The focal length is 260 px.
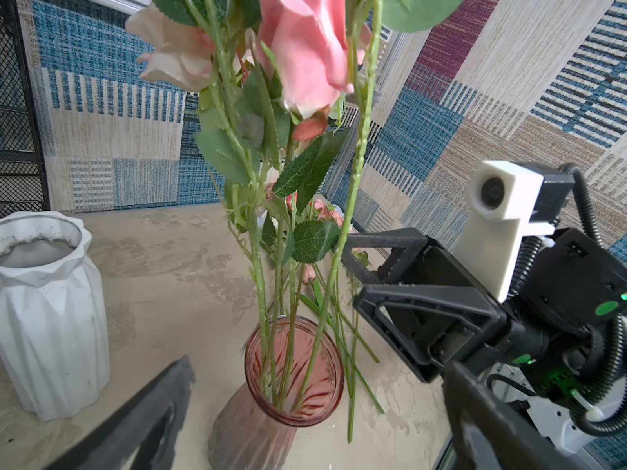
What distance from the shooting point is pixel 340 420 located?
1.460 feet

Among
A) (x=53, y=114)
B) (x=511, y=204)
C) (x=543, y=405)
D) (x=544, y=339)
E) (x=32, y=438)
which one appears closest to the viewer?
(x=511, y=204)

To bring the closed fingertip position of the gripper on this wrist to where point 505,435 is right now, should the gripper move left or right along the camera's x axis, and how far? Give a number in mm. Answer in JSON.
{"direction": "right", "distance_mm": 51}

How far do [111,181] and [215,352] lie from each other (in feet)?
1.365

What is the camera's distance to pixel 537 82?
22.30 inches

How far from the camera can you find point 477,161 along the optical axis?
2.216ft

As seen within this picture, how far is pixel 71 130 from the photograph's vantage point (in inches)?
18.86

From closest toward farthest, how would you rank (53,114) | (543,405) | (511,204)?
(511,204)
(543,405)
(53,114)

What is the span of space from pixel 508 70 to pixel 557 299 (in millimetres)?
635

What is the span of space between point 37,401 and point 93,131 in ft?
1.395

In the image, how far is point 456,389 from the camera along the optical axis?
0.095 m

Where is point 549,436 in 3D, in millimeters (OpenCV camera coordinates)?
(335, 267, 376)

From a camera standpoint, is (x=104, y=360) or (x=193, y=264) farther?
(x=193, y=264)

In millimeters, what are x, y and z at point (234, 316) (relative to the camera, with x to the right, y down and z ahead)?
(-150, 144, 507)

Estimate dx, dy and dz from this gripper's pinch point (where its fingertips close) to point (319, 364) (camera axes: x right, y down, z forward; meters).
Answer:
(0.006, 0.082, 0.190)

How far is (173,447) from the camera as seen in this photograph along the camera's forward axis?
86 millimetres

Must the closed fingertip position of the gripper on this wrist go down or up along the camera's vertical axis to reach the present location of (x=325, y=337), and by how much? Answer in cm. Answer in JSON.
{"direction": "down", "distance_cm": 5.5}

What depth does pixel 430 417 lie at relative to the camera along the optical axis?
51.0 centimetres

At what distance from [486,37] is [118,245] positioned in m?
0.934

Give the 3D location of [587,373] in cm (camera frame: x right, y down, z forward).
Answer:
(21.6, 10.2, 20.7)

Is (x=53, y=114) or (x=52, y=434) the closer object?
(x=52, y=434)

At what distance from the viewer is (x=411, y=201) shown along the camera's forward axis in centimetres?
82.9

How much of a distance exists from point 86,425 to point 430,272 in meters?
0.431

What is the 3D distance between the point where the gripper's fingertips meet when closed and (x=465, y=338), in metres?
0.114

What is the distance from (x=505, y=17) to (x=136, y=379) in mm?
981

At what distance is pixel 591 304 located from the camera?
184 millimetres

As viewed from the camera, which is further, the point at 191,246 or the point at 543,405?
the point at 191,246
